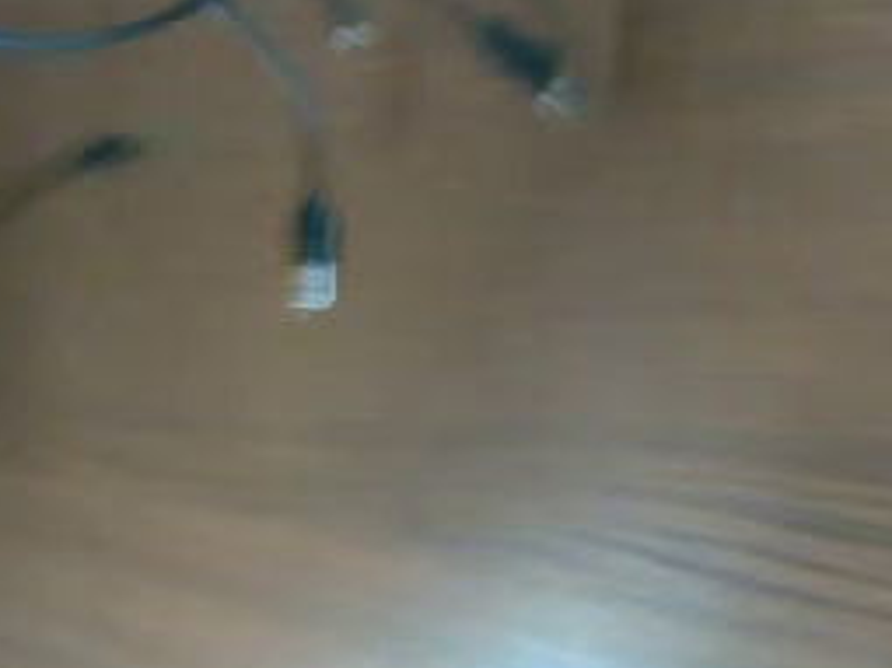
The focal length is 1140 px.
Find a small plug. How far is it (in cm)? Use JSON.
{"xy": [320, 215], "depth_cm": 48.4}
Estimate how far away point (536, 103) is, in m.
0.40
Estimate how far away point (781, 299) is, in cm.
33.9
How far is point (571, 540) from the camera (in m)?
0.40
